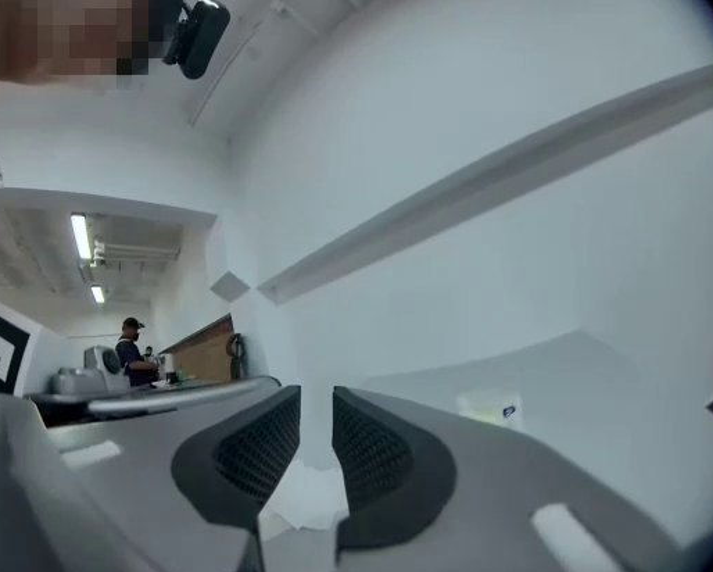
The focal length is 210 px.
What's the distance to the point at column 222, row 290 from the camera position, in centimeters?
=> Depth: 141.8 centimeters.
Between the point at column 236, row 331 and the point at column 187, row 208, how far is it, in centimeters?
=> Around 101.4 centimeters, point to point.
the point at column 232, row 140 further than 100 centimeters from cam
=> yes
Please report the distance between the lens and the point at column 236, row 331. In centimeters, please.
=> I'd say 146.5 centimeters.
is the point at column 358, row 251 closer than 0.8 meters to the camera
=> no
